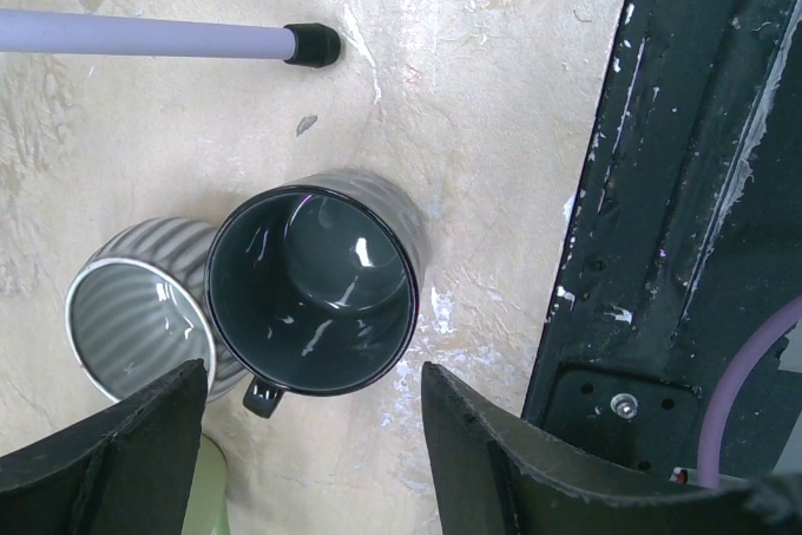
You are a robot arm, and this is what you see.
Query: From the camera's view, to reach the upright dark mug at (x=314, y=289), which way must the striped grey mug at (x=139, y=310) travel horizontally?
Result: Right
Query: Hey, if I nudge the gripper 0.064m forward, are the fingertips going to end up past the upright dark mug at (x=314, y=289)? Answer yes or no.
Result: No
